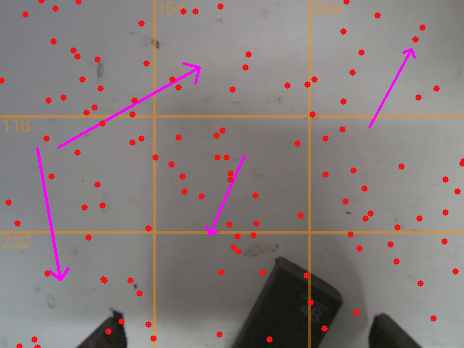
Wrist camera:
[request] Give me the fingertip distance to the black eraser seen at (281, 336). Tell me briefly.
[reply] Looks like 0.014 m.
